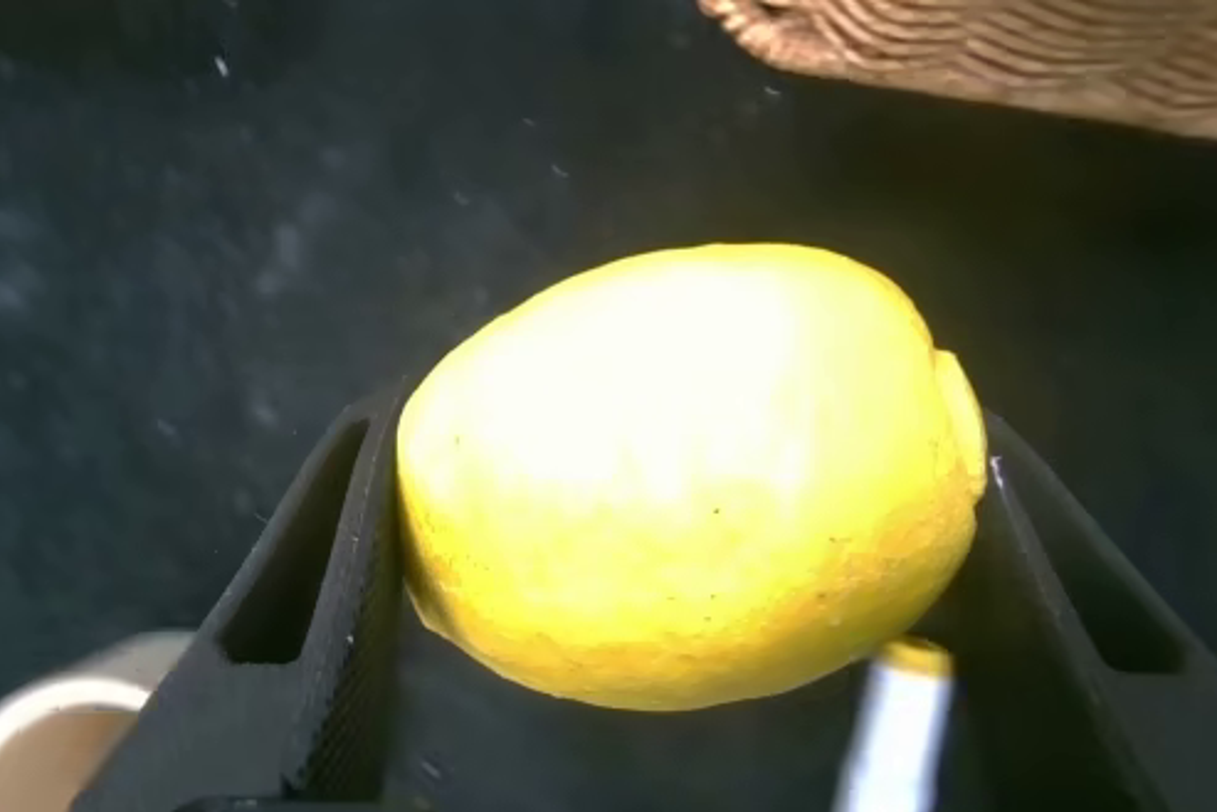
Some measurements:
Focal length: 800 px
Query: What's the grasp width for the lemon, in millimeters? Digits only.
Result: 72
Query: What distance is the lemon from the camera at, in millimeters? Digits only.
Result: 83
